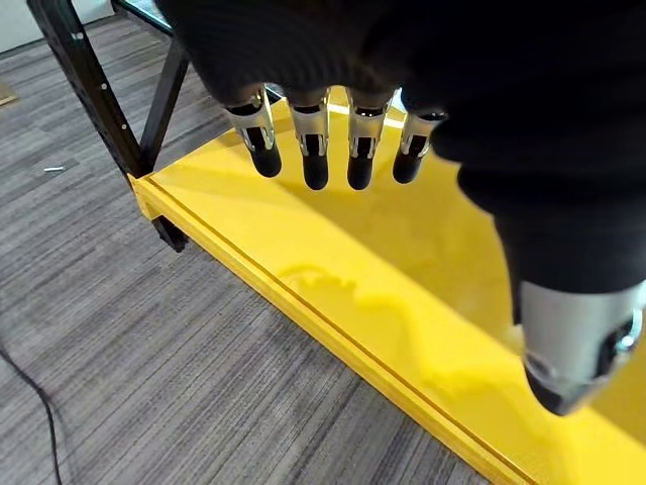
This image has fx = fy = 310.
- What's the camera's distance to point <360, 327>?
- 387 mm
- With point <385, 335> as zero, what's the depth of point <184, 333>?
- 180 mm
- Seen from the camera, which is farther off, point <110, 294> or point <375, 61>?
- Point <110, 294>
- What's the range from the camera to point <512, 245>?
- 70 mm
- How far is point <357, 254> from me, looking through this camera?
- 445 mm
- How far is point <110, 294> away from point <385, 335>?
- 526 mm
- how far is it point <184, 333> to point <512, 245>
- 595 mm
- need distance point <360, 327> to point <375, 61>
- 350 mm
